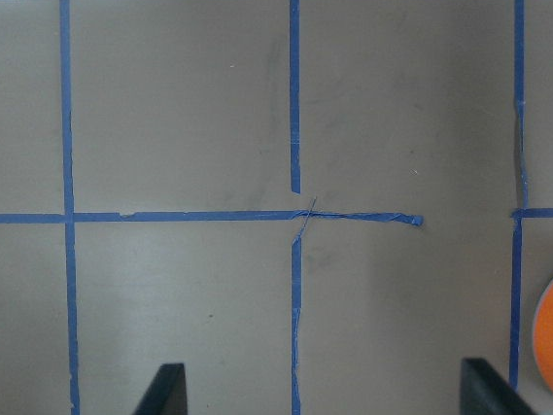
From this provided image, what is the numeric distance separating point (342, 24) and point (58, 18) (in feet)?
0.99

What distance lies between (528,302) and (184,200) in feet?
1.28

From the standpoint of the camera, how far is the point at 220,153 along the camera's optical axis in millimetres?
485

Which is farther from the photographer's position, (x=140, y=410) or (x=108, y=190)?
(x=108, y=190)

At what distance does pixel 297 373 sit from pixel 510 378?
0.772ft

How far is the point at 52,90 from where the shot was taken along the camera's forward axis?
1.594 ft

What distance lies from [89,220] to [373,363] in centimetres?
34.7

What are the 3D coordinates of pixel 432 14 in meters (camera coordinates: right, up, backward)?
(0.164, 0.204, -0.471)

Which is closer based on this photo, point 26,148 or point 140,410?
point 140,410

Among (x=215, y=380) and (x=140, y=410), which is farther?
(x=215, y=380)

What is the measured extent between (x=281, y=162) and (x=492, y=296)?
0.27 metres

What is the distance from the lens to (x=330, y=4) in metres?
0.47

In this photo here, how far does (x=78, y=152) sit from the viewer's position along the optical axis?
489mm

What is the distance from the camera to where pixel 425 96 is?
47.6cm

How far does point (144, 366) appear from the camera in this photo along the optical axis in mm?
501

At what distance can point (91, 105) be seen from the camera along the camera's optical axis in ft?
1.59

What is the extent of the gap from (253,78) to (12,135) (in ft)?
0.87

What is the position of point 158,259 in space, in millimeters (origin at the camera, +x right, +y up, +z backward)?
(-128, -56, -494)

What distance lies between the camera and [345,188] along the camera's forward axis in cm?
48.4

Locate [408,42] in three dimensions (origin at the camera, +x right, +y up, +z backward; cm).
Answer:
(13.9, 17.5, -47.4)

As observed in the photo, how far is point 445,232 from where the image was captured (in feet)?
1.59
